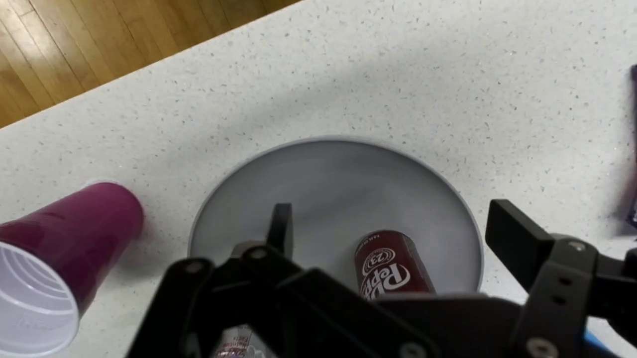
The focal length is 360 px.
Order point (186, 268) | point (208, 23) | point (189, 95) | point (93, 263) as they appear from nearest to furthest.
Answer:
1. point (186, 268)
2. point (93, 263)
3. point (189, 95)
4. point (208, 23)

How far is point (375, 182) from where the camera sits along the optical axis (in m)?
0.31

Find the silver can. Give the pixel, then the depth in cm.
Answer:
(241, 343), 26.5 cm

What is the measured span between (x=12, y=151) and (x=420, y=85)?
346 mm

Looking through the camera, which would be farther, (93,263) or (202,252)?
(202,252)

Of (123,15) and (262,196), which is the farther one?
(123,15)

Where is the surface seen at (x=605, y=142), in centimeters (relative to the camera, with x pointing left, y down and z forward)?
(-22.5, -2.6, 28.8)

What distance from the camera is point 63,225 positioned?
243 millimetres

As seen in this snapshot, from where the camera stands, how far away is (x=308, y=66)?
275 mm

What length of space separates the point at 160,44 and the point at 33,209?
0.92 meters

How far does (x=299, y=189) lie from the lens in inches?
12.24

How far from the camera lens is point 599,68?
26.7 cm

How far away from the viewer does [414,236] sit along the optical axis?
0.33 m

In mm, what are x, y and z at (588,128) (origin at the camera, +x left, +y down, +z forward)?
(-209, -37, 285)

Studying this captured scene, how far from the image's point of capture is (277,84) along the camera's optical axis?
281mm

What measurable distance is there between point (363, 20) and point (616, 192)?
0.836 ft

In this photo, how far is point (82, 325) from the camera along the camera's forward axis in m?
0.39
